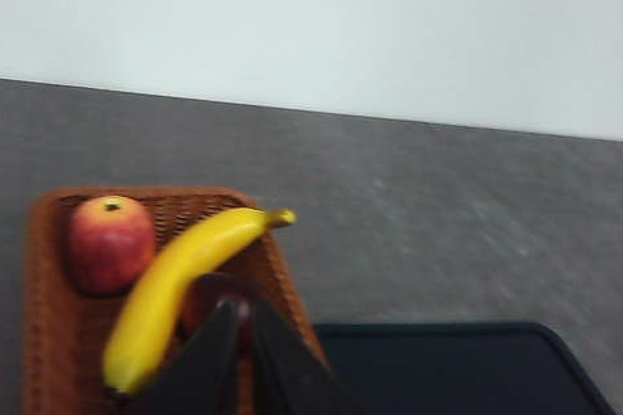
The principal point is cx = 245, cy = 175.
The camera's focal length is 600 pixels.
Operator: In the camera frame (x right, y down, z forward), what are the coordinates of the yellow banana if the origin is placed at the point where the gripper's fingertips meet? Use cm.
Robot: -7.2, 8.0, 29.6
